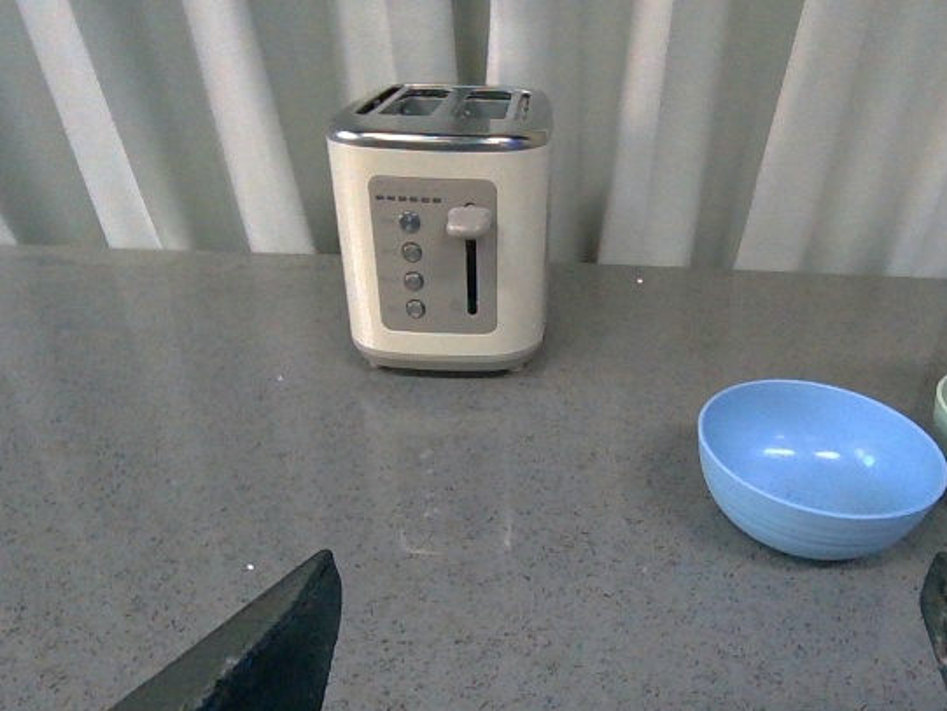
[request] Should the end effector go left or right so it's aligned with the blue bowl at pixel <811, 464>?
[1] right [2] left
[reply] 1
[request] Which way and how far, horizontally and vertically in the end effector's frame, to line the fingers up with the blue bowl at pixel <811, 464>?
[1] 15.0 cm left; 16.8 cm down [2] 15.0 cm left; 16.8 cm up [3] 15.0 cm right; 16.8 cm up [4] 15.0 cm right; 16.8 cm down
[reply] 4
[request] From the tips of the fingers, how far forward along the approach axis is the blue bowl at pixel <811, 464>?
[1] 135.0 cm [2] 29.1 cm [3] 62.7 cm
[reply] 2
